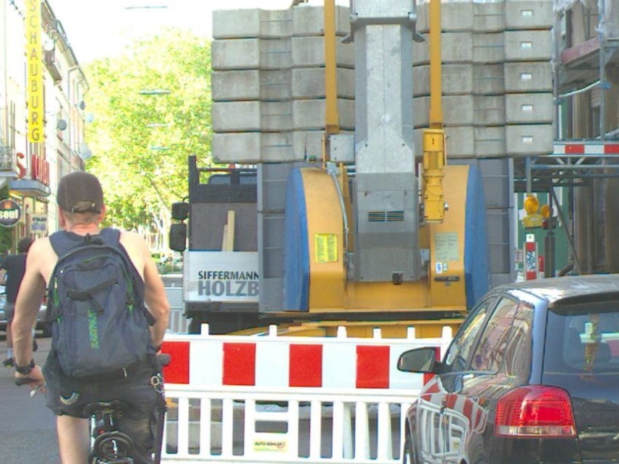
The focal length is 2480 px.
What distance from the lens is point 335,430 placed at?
21879 millimetres

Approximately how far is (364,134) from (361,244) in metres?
1.81

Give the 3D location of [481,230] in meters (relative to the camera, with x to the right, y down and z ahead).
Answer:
(1.51, -0.01, 21.69)

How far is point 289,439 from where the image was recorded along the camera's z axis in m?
20.9

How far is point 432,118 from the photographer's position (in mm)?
21260

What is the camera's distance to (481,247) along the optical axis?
2157cm

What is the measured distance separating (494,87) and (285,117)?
6.48 feet

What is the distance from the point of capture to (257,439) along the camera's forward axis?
21.1 m

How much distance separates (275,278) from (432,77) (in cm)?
500

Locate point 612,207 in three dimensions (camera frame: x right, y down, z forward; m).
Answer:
(4.05, -0.34, 33.07)

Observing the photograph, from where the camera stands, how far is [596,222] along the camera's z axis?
33.4 meters

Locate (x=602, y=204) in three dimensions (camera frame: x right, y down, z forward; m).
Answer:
(3.92, -0.36, 33.15)

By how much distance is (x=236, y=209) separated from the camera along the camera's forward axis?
31305 millimetres

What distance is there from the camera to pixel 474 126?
75.9 ft

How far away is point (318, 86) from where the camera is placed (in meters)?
23.2
